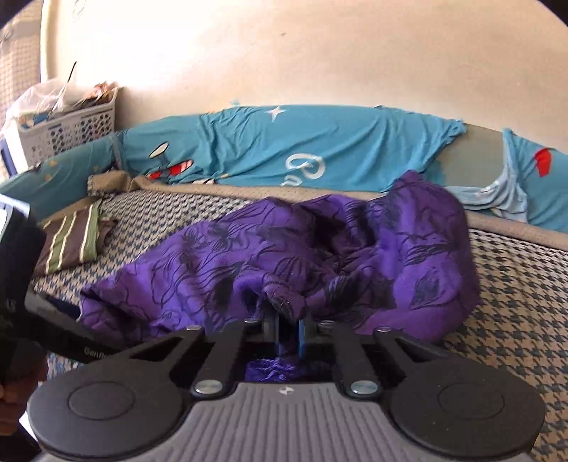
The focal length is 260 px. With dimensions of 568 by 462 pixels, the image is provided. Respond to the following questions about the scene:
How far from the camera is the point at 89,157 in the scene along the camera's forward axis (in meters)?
0.543

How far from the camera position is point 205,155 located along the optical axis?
545 mm

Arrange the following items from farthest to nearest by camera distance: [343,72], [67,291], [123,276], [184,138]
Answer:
[184,138] > [343,72] > [67,291] > [123,276]

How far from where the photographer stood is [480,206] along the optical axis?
356mm

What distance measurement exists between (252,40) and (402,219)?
0.554 metres

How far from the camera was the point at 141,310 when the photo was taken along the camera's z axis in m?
0.229

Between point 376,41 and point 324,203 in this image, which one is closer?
point 324,203

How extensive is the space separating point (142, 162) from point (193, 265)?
1.805ft

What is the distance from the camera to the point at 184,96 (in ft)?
1.987

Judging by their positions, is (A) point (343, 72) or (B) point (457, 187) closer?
(B) point (457, 187)

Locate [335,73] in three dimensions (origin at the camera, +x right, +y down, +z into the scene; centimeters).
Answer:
(10.4, -36.3, 46.1)

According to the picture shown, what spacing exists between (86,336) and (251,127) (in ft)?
1.574

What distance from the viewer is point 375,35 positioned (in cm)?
38.5

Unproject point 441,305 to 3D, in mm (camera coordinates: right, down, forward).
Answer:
(107, 40, 157)

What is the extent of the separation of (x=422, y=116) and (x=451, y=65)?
6.11 inches

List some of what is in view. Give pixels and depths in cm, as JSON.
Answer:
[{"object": "white perforated plastic basket", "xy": [71, 132], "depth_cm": 53.8}]

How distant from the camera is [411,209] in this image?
20.5 centimetres

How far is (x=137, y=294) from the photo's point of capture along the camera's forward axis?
0.798 ft
